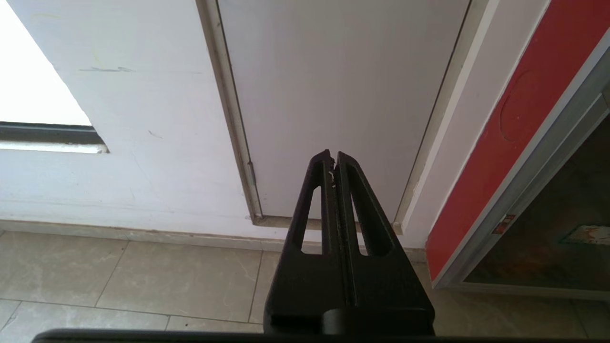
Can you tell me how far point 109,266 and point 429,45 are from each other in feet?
4.660

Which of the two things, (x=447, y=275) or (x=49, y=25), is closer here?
(x=49, y=25)

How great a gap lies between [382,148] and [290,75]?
342 millimetres

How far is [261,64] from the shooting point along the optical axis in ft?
2.464

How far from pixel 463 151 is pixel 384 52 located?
1.173 feet

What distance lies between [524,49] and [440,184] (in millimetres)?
428

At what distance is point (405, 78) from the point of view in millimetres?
743

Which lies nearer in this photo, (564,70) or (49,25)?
(564,70)

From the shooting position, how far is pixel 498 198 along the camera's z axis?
2.295 feet

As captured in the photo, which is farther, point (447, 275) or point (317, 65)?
point (447, 275)

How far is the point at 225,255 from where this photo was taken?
4.266 feet

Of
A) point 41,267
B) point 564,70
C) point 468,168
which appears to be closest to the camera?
point 564,70

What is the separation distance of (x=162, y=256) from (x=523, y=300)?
1.425 meters

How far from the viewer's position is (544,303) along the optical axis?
113.8 centimetres

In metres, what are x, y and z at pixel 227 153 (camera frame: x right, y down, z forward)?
(-0.242, -0.060, 0.942)

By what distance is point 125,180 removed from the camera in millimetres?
1084

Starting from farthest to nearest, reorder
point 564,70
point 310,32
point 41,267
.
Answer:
point 41,267 > point 310,32 > point 564,70

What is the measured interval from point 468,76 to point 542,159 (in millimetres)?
232

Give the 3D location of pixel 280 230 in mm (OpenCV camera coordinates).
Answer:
(-102, 220, 1213)

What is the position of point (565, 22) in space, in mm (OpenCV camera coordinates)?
(439, -257, 533)

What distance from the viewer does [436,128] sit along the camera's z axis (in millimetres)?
837

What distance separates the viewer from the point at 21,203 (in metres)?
1.270

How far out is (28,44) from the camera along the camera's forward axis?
79.9cm
